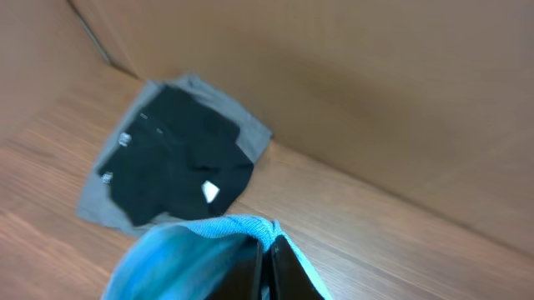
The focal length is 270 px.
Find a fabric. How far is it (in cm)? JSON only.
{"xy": [178, 151], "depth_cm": 45.8}
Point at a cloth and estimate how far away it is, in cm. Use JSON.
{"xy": [97, 209], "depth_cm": 46.1}
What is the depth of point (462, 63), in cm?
30.3
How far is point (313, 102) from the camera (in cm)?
46.0
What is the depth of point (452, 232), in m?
0.561
